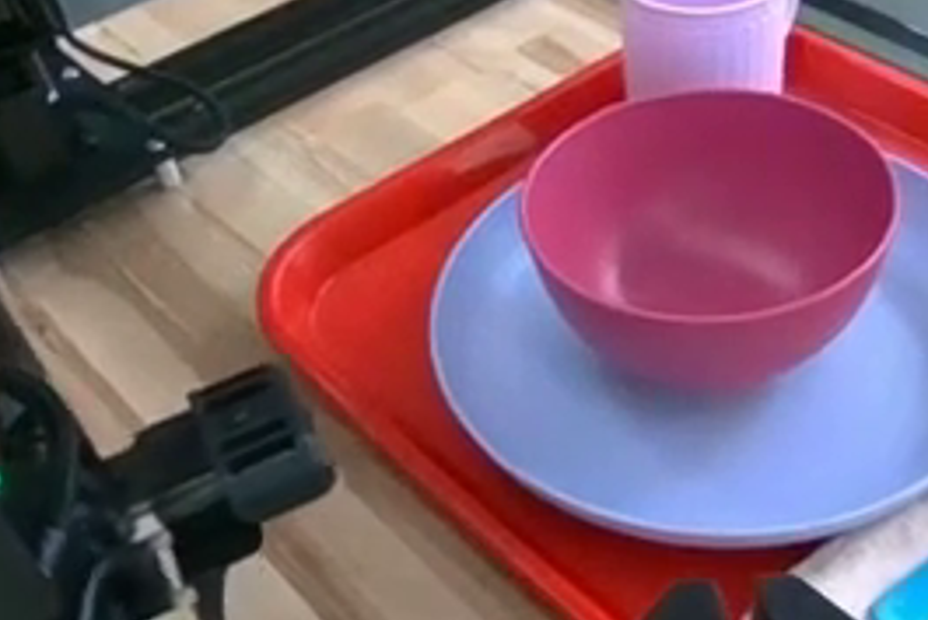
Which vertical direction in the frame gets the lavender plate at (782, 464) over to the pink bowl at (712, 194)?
up

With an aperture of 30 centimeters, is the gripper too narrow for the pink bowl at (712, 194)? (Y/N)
N

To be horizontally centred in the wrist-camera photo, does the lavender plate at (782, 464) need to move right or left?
left

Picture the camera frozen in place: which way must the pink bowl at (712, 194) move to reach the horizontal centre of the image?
left

